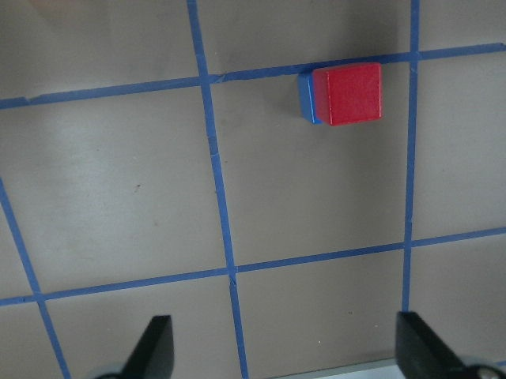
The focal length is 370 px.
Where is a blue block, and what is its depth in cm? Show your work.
Position in the image: (306, 94)
Endpoints: (302, 73), (313, 123)
Apparent size = √((313 - 302)² + (123 - 73)²) = 51 px
Physical size ≈ 5.4 cm
Distance = focal length · physical size / apparent size = 370 · 5.4 / 51 = 39.2 cm
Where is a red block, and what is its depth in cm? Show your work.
Position in the image: (346, 90)
Endpoints: (315, 97), (381, 91)
Apparent size = √((381 - 315)² + (97 - 91)²) = 66 px
Physical size ≈ 6.2 cm
Distance = focal length · physical size / apparent size = 370 · 6.2 / 66 = 34.8 cm
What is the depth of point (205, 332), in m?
0.512
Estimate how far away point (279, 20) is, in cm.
39.0
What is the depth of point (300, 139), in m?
0.435
